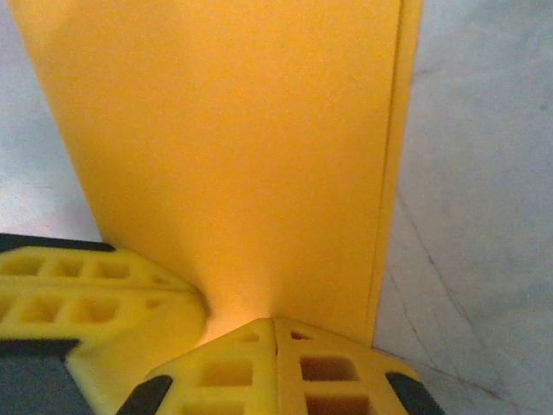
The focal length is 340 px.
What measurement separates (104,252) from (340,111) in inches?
3.60

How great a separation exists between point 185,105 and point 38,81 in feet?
0.185

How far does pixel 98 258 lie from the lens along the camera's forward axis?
105 mm

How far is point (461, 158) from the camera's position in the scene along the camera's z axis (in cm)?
4.2

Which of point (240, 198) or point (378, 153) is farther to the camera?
point (240, 198)

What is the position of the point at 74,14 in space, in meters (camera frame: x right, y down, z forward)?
(-0.045, -0.043, 0.076)

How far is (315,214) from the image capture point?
65mm

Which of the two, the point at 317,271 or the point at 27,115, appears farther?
the point at 27,115

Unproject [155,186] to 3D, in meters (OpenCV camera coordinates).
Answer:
(-0.031, -0.006, 0.089)

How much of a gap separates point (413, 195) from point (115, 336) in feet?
0.244

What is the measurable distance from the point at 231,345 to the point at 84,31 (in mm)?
78

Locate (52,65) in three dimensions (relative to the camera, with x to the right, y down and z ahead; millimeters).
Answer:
(-59, -37, 89)

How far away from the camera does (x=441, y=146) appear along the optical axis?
4.3 cm

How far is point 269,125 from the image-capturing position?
0.062m

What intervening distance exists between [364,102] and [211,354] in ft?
0.186

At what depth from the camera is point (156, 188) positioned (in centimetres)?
8.9

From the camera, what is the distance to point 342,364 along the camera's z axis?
0.230ft

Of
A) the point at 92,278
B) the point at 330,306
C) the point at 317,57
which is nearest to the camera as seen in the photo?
the point at 317,57

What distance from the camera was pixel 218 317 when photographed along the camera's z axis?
0.102 metres

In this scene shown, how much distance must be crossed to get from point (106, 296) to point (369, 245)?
2.79 inches

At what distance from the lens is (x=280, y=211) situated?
0.070m

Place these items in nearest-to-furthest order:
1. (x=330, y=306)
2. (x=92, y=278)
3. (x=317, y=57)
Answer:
1. (x=317, y=57)
2. (x=330, y=306)
3. (x=92, y=278)

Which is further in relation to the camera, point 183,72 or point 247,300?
point 247,300
